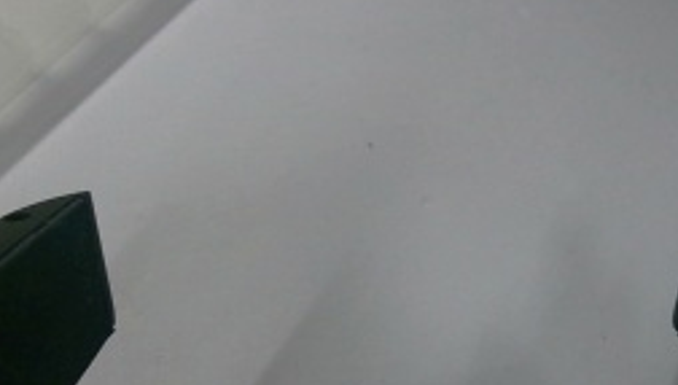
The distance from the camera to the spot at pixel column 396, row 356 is 13 cm.
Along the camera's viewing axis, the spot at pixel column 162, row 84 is 19 cm out.
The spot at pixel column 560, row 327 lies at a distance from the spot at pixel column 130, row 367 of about 10 cm.
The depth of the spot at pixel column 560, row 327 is 12 cm.
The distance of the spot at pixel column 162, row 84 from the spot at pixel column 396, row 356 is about 12 cm.
